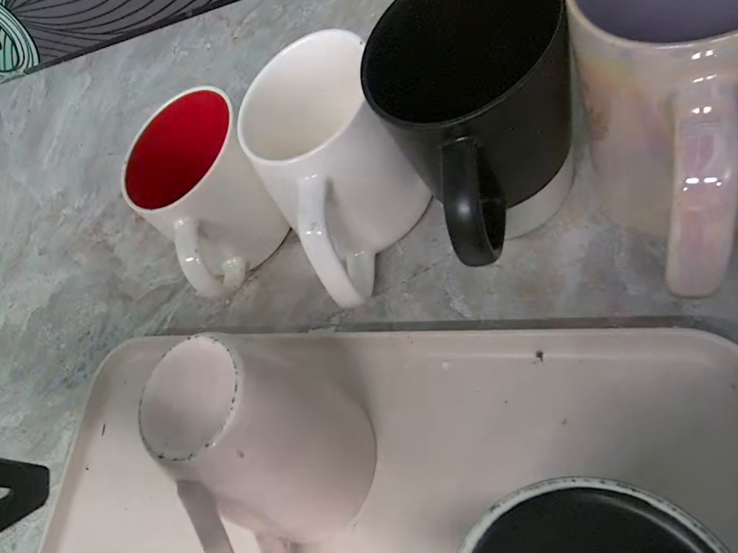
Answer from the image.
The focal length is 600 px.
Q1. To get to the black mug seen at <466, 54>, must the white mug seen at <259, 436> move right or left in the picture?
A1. right

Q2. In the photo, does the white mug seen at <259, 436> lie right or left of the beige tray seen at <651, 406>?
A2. left

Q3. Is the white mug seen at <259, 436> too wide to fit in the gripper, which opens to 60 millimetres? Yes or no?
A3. yes

